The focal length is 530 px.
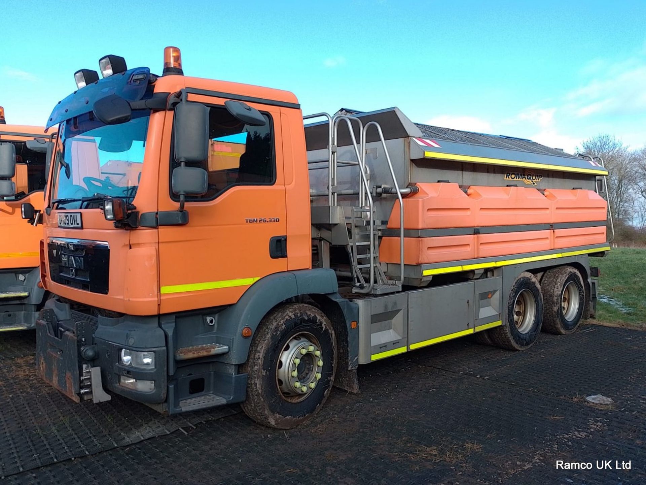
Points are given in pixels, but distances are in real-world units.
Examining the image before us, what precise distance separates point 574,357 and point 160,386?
17.0 ft

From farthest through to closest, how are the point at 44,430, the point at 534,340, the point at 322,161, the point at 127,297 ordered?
1. the point at 534,340
2. the point at 322,161
3. the point at 44,430
4. the point at 127,297

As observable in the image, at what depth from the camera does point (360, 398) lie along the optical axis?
5.05 m

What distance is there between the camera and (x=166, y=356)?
365 cm

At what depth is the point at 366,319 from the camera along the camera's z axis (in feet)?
16.2

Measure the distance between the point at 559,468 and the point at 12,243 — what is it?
641 centimetres

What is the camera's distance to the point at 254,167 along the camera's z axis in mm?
4156

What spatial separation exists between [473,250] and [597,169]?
3.66m

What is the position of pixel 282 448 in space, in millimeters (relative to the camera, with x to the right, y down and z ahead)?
(-303, 1550, 3998)

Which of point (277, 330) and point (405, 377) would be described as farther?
point (405, 377)

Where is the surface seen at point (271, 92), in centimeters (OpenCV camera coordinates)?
(-42, -123, 434)

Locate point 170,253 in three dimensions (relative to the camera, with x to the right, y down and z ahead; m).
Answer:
(-1.06, 0.08, 3.68)

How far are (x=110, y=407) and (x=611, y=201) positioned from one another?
133 feet

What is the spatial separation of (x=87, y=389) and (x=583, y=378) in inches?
192

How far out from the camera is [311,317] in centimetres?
440

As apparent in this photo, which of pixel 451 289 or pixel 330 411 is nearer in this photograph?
pixel 330 411

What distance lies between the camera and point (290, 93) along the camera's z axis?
4.49 meters

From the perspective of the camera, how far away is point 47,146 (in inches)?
233

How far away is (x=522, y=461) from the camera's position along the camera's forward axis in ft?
12.4

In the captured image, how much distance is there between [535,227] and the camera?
6.89m

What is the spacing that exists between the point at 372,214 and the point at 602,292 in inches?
332

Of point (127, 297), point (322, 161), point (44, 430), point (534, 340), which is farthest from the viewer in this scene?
point (534, 340)

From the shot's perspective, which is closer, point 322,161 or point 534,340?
point 322,161
